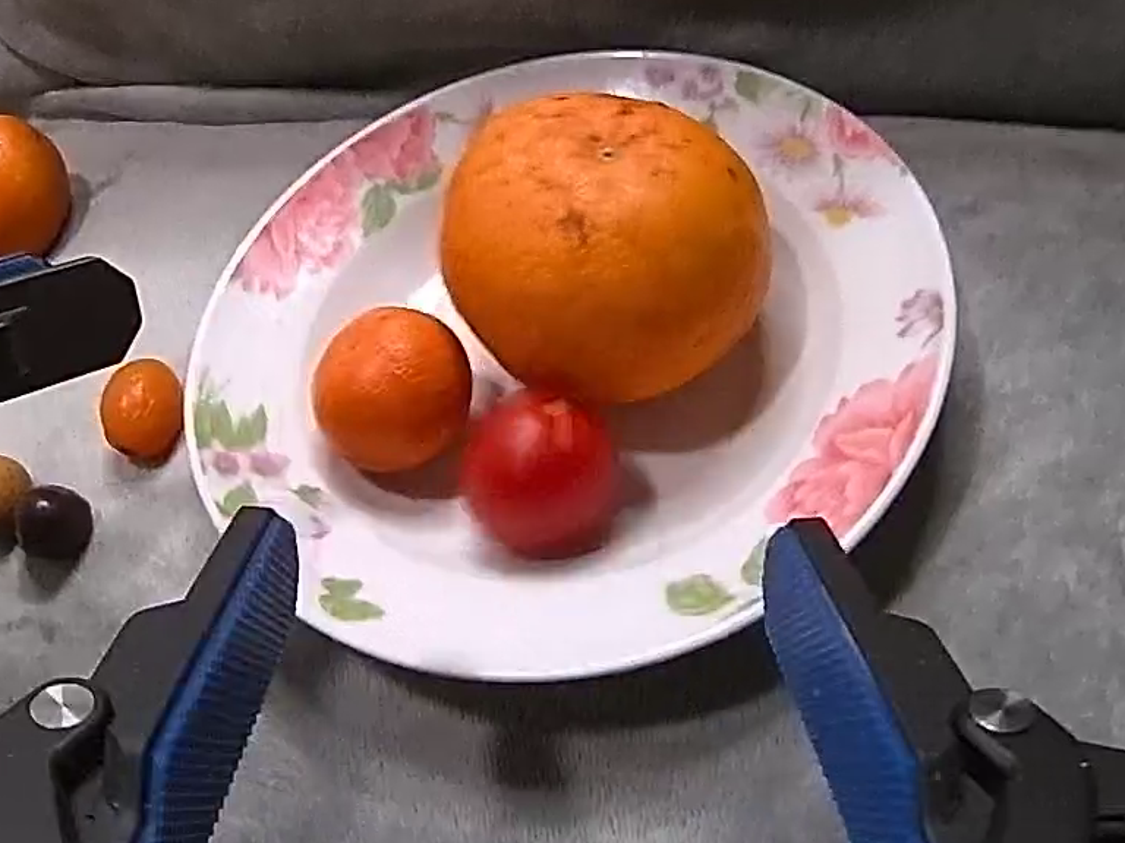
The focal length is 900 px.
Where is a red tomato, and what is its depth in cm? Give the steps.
Location: (541, 470)
Edge pixels: (511, 556), (573, 401)
Apparent size = sqrt((573 - 511)^2 + (556 - 401)^2) = 167 px
Physical size: about 3.5 cm
Distance = focal length * physical size / apparent size = 900 * 3.5 / 167 = 18.9 cm
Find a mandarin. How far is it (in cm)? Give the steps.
Location: (390, 387)
Edge pixels: (387, 306), (395, 477)
Apparent size = sqrt((395 - 387)^2 + (477 - 306)^2) = 171 px
Physical size: about 3.8 cm
Distance = focal length * physical size / apparent size = 900 * 3.8 / 171 = 20.0 cm
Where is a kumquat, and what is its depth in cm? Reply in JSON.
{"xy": [139, 407], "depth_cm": 22.8}
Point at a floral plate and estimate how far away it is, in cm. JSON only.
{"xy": [869, 193], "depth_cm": 20.1}
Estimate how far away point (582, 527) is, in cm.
18.0
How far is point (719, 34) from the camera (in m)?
0.258
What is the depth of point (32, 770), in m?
0.061
